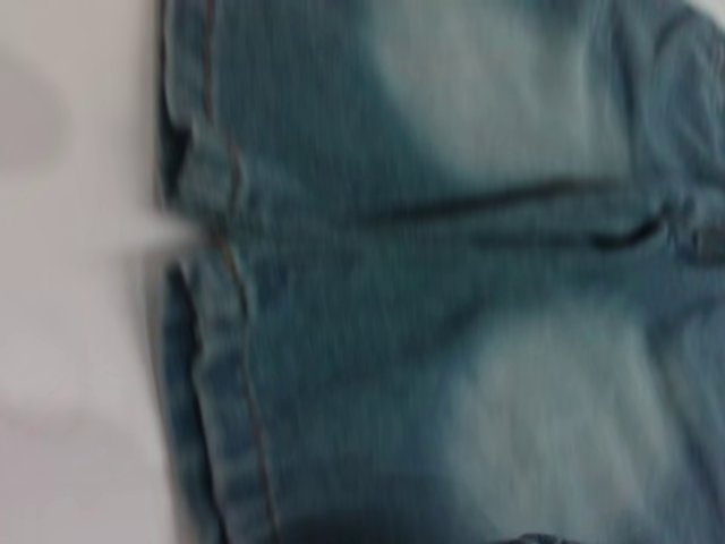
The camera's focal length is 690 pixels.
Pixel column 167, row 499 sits 18 cm from the camera.
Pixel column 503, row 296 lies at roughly 28 cm from the camera.
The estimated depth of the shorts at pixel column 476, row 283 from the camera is 27 cm.
